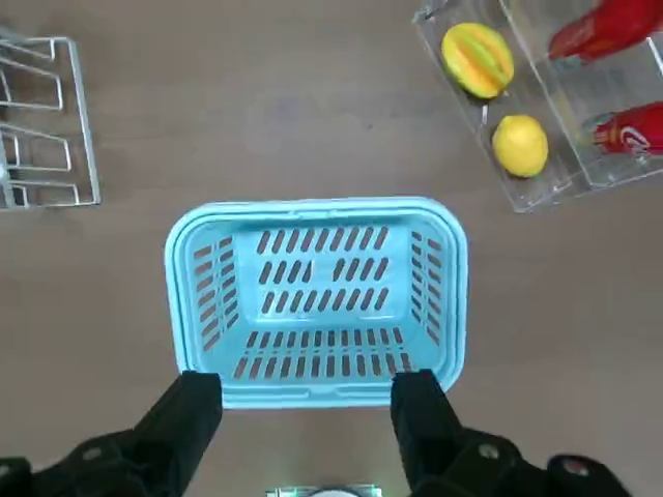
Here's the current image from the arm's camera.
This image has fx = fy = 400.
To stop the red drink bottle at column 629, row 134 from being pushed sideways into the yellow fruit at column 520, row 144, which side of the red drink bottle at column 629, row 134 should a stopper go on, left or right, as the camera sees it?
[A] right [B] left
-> [B] left
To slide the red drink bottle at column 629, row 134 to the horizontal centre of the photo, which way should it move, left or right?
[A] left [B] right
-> [A] left
